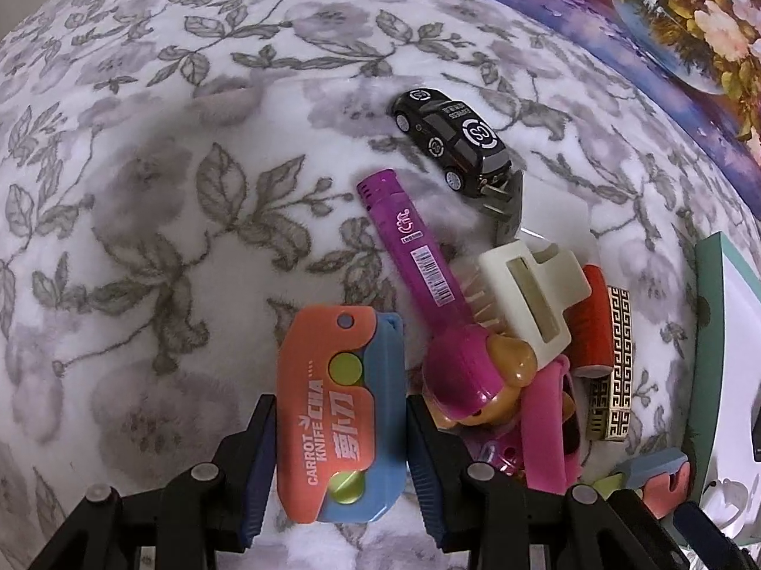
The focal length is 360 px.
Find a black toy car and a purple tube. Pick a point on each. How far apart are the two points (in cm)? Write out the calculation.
Black toy car: pixel (445, 128), depth ≈ 15.3 cm
Purple tube: pixel (409, 242), depth ≈ 15.0 cm
Gap across the image ≈ 6.3 cm
Depth gap = 15.3 - 15.0 = 0.3 cm
Straight-line distance = sqrt(gap across the image^2 + depth gap^2) = sqrt(6.3^2 + 0.3^2) = 6.3 cm
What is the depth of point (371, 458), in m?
0.099
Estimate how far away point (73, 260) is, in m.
0.149
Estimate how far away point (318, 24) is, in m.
0.201
